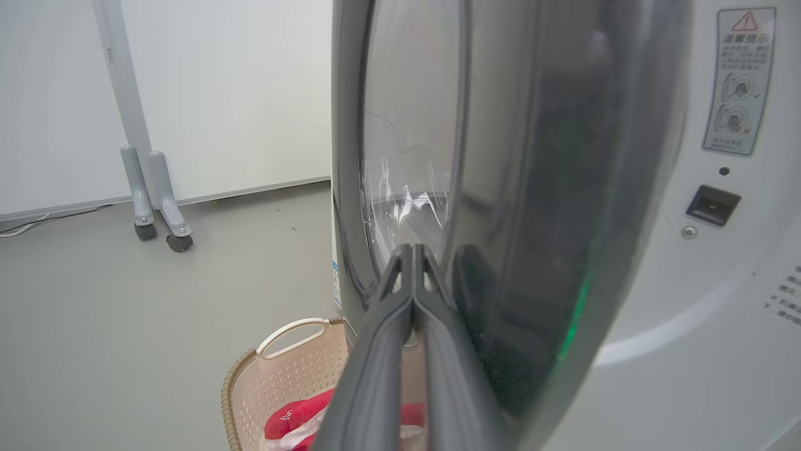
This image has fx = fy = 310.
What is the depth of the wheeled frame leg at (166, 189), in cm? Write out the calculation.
Actual size ≈ 28.6 cm
Endpoints: (157, 151), (183, 251)
Size in the image = sqrt((183 - 157)^2 + (251 - 151)^2) = 103 px
Depth = focal length * actual size / size in the image = 310 * 28.6 / 103 = 86.1 cm
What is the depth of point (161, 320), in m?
0.646
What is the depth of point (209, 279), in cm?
78.8
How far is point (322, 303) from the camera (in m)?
0.699
